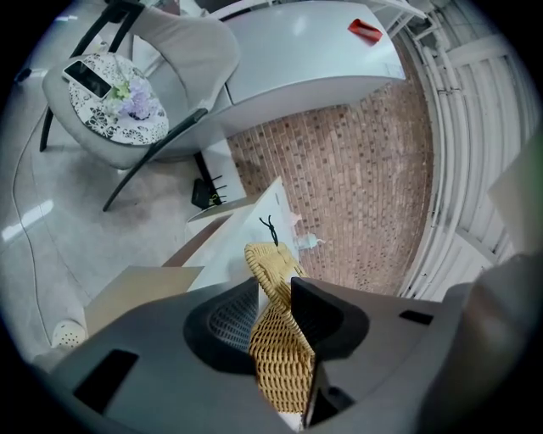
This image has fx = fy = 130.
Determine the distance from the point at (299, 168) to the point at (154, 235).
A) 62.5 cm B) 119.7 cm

B

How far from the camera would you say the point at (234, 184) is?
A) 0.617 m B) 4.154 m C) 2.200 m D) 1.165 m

D

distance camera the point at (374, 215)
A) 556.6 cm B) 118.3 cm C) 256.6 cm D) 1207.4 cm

B

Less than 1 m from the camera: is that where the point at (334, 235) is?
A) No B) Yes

A

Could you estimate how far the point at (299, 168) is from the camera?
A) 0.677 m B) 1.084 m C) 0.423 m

B

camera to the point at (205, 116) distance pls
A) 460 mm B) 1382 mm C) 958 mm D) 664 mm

A

